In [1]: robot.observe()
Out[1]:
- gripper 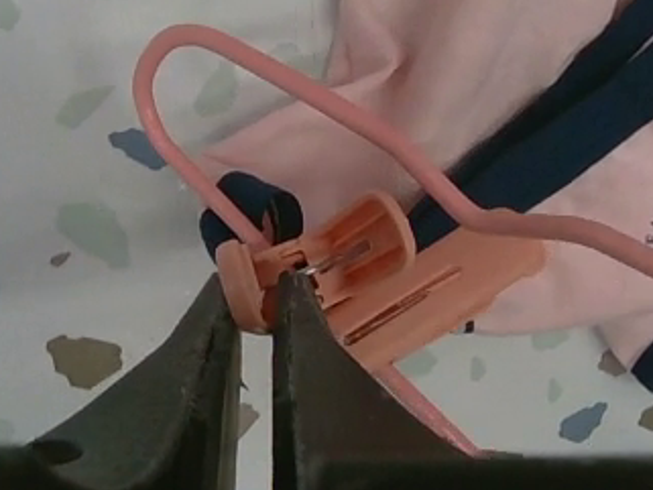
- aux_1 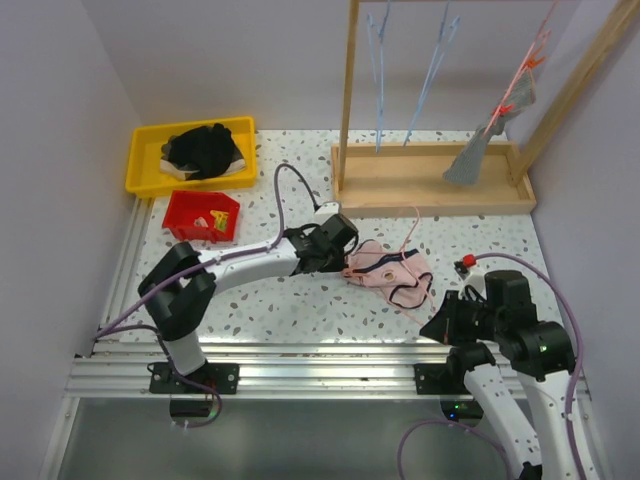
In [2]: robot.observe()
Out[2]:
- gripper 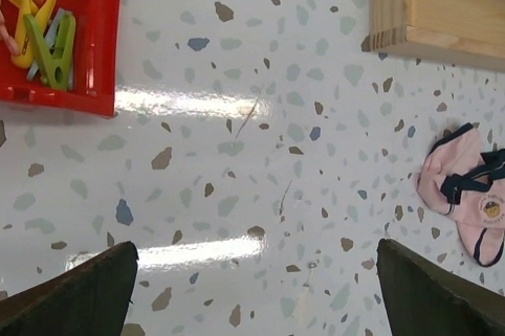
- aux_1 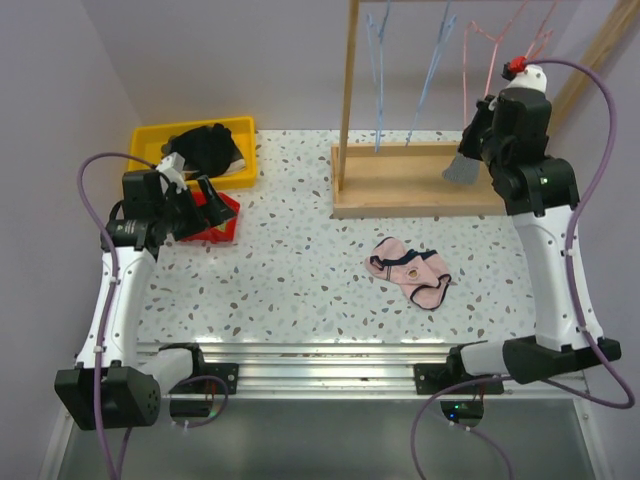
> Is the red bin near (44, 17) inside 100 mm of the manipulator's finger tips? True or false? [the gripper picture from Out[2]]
False.
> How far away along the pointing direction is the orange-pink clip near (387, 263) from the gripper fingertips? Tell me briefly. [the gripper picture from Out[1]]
Close to 8 mm.
